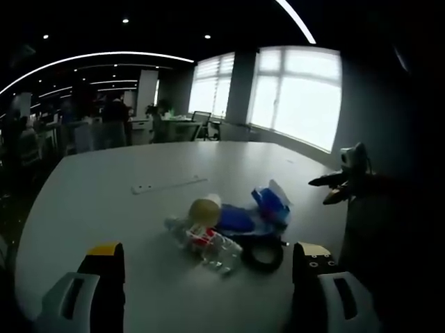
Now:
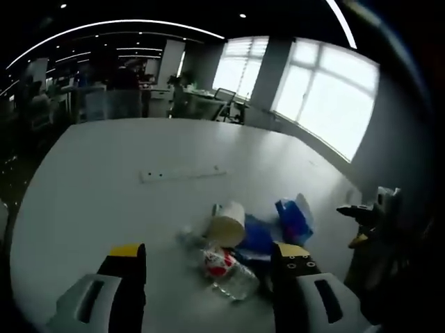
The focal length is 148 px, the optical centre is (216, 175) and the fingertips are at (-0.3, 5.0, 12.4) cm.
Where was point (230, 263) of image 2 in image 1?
[212, 235]
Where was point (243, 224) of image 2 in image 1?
[220, 206]
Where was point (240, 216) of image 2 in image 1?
[216, 201]
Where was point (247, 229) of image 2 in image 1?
[227, 214]
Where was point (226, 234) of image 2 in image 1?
[206, 217]
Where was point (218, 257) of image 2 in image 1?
[201, 231]
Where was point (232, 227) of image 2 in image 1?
[210, 207]
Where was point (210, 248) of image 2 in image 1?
[192, 226]
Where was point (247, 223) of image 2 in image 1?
[227, 210]
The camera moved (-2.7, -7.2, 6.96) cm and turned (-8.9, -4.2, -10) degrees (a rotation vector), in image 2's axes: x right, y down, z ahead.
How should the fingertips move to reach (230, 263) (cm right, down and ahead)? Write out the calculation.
Match in image 1: (212, 235)
Lens distortion: too large to triangulate
Depth by eye ≈ 21.3 cm
Right of the camera ≈ 2.4 cm
Down from the camera ≈ 14.8 cm
Offset = (right, down, depth) − fingertips = (2.4, 14.8, 21.3) − (-0.3, 5.0, 12.4) = (2.7, 9.8, 8.9) cm
Between the fingers? no
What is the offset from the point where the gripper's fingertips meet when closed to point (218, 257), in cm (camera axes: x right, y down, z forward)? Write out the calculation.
Match in image 1: (201, 231)
Lens distortion: too large to triangulate
Depth by eye ≈ 21.8 cm
Right of the camera ≈ 0.4 cm
Down from the camera ≈ 13.7 cm
Offset = (right, down, depth) − fingertips = (0.4, 13.7, 21.8) − (-0.3, 5.0, 12.4) = (0.7, 8.7, 9.4) cm
Between the fingers? no
